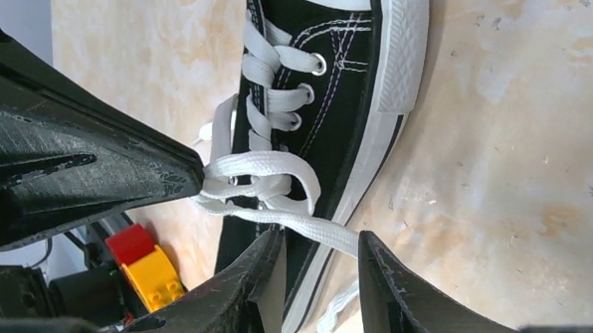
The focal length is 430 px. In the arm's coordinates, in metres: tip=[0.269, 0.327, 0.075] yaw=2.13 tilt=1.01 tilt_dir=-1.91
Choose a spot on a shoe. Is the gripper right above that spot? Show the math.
Shoe: at (337, 15)
Where the gripper would land: (416, 211)
Error right in the image ≈ -0.013 m
Error up in the image ≈ 0.080 m
Image right, in the arm's axes = (cos(yaw), sin(yaw)) = (cos(2.13), sin(2.13)) = (-0.531, 0.848)
Image up, in the arm's axes = (-sin(yaw), cos(yaw)) = (-0.848, -0.531)
Move = error right * image right + error up * image up = -0.013 * (-0.531, 0.848) + 0.080 * (-0.848, -0.531) = (-0.061, -0.054) m
New position = tip + move = (0.269, 0.327) + (-0.061, -0.054) = (0.208, 0.273) m
Length of the move = sqrt((-0.061)^2 + (-0.054)^2) = 0.081 m
Lined up (within 0.02 m)? 0.081 >= 0.02, so no
